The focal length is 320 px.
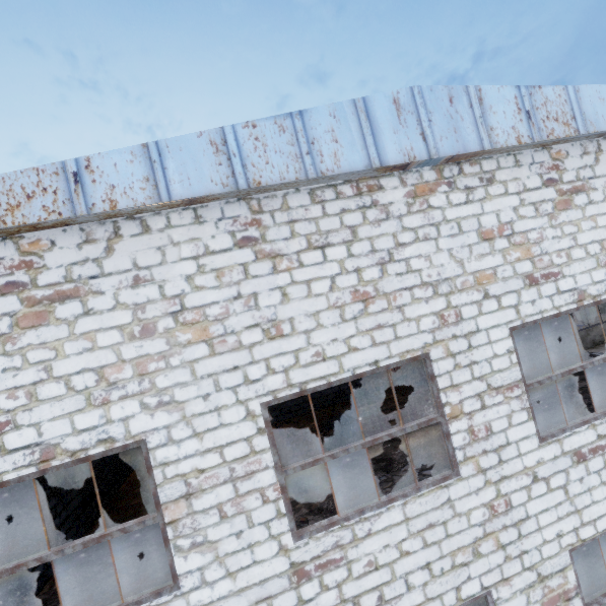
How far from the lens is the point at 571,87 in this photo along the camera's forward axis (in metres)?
5.97

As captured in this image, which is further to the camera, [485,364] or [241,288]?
[485,364]

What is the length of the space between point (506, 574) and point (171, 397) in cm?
616

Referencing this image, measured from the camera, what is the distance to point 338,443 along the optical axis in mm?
10446

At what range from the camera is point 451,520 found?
526cm

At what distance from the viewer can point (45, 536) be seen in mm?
7494

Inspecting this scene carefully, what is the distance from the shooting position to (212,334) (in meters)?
4.81

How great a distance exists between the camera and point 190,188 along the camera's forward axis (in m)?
4.60

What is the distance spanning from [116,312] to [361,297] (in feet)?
11.9

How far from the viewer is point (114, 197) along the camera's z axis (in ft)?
14.5

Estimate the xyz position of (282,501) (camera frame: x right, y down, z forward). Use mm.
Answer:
(-294, 2925, 4814)

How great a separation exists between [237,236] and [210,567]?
15.5 feet

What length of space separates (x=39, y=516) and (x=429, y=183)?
10814mm

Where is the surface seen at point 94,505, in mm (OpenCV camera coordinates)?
(-6081, 5905, 9690)

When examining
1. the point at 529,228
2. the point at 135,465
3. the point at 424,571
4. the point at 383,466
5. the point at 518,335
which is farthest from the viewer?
the point at 518,335

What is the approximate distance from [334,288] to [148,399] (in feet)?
10.3

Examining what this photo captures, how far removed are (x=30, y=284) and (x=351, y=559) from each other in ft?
19.8

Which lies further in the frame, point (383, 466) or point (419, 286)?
point (383, 466)

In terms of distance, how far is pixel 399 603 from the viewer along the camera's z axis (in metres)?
5.01

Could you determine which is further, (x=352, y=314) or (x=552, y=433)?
(x=552, y=433)

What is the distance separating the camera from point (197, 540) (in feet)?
15.0

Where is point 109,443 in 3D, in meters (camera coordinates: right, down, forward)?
(-2.62, 1.89, 4.47)

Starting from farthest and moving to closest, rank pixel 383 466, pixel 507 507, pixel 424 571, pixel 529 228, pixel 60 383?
1. pixel 383 466
2. pixel 529 228
3. pixel 507 507
4. pixel 424 571
5. pixel 60 383
